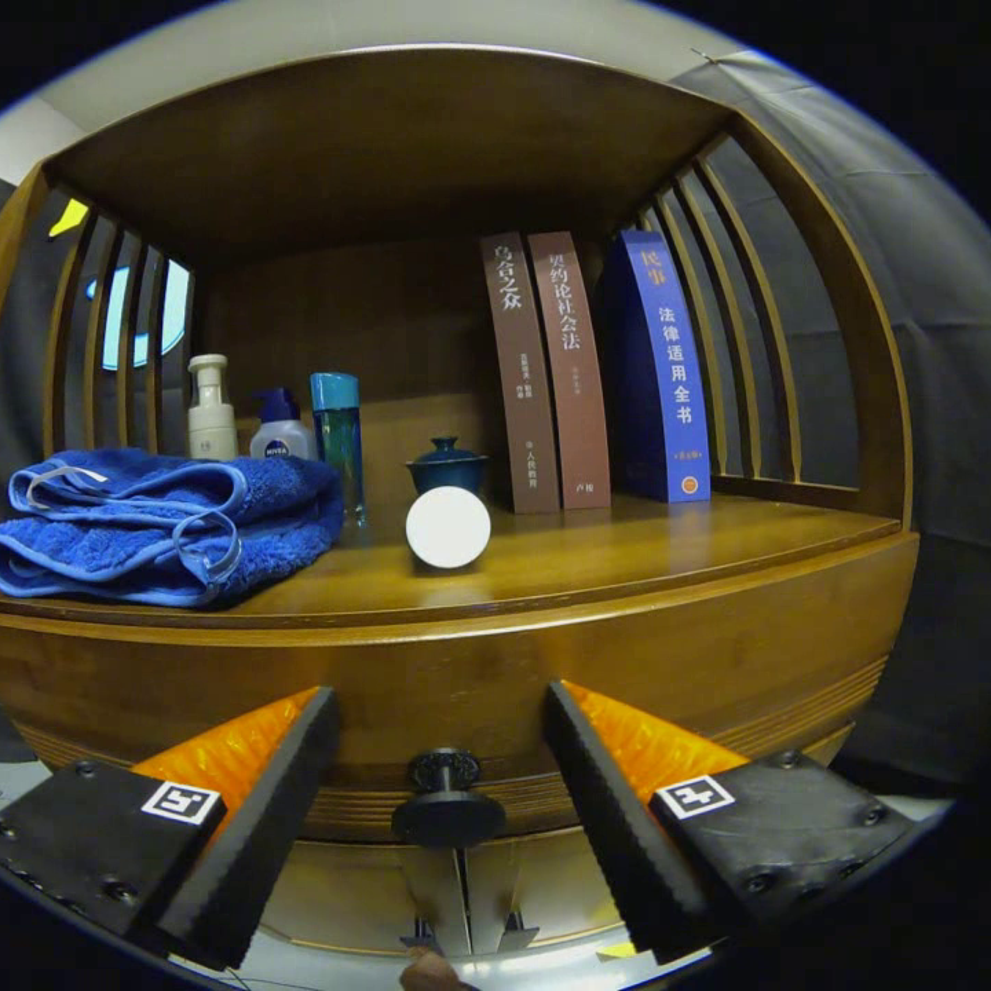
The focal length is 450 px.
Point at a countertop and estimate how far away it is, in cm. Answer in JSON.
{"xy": [621, 558], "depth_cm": 18.1}
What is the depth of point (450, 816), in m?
0.094
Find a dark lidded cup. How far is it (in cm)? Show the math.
Position in the image: (450, 468)
Edges: (408, 465), (486, 465)
Size in the image = 486 − 408 = 78 px
True size ≈ 6.6 cm
Depth = focal length × true size ÷ size in the image = 450 × 6.6 ÷ 78 = 38.1 cm
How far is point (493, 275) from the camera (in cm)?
31.4
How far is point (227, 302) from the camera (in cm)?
45.4
